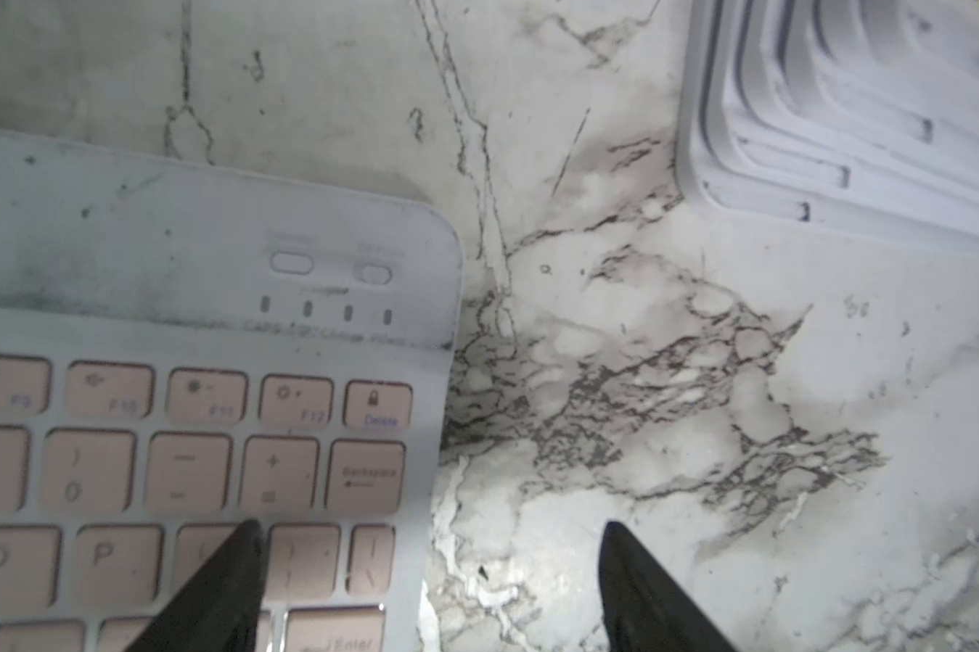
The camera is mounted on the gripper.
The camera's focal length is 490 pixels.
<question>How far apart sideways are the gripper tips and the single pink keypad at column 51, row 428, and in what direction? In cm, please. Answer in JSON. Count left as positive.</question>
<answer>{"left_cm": 6.4}</answer>
